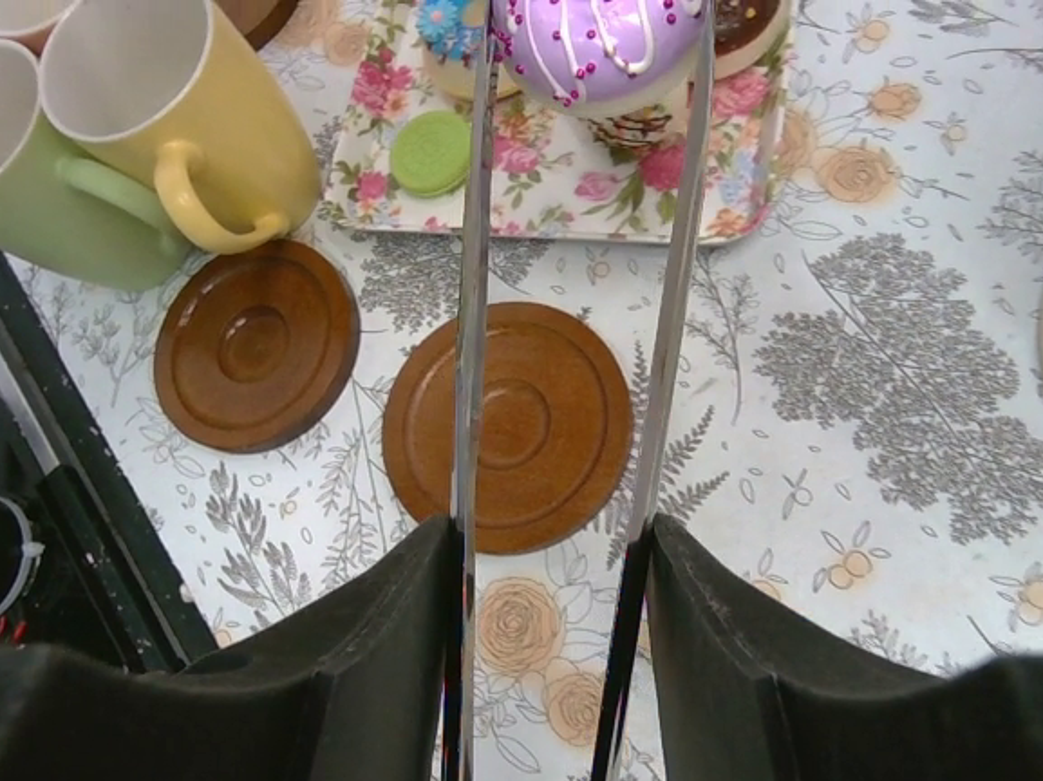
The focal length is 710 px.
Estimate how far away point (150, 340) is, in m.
0.373
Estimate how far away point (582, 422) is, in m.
0.293
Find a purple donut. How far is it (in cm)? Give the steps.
Location: (599, 58)
Edge pixels: (503, 58), (691, 58)
Span in pixels = 691 - 503 = 188 px
True span ≈ 5.2 cm
Distance = focal length * true span / span in pixels = 710 * 5.2 / 188 = 19.6 cm
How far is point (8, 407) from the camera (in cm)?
39.0
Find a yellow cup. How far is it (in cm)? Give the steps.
Location: (156, 85)
Edge pixels: (135, 177), (246, 44)
Span in pixels = sqrt((246 - 135)^2 + (177 - 44)^2) = 173 px
True span ≈ 7.2 cm
Distance = focal length * true span / span in pixels = 710 * 7.2 / 173 = 29.5 cm
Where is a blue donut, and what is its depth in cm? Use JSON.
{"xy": [445, 35], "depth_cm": 32.7}
